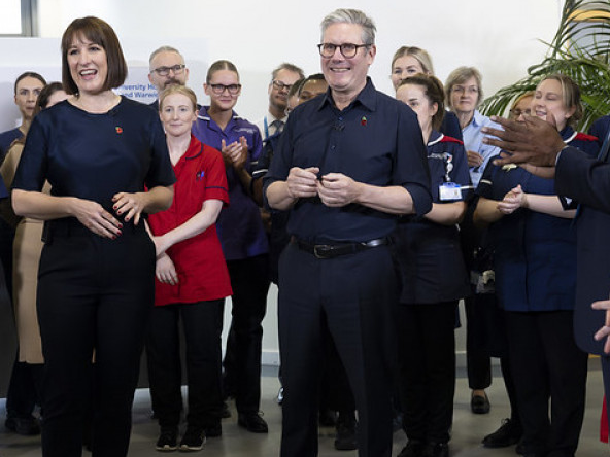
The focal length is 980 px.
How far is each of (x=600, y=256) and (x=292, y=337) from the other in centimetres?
122

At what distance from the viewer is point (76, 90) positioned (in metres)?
3.09

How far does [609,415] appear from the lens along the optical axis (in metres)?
2.37

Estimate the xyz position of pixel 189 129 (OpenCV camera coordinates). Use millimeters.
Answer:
(-531, -455, 4469)

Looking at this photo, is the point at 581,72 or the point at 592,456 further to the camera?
the point at 581,72

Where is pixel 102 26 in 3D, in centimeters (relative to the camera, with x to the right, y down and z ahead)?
(-63, -63, 304)

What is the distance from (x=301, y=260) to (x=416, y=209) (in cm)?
42

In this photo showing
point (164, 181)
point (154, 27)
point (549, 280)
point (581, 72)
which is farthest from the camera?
point (154, 27)

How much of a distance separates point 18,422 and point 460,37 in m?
3.84

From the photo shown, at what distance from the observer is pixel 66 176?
301cm

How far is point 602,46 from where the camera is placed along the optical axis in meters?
6.95

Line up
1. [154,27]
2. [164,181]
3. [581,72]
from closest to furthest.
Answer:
[164,181] → [581,72] → [154,27]

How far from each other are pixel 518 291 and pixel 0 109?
113 inches

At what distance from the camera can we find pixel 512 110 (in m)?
4.60

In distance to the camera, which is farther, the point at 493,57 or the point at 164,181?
the point at 493,57

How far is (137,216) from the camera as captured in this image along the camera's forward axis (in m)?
3.02

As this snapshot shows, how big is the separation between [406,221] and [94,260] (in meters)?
1.60

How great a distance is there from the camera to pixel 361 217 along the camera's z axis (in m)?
3.24

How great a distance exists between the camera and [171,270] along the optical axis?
4345 mm

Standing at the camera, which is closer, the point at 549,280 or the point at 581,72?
the point at 549,280

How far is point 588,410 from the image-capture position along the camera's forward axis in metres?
5.34

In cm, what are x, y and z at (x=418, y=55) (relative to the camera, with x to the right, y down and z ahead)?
(58, -89, 510)

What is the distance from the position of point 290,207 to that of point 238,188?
1.59m
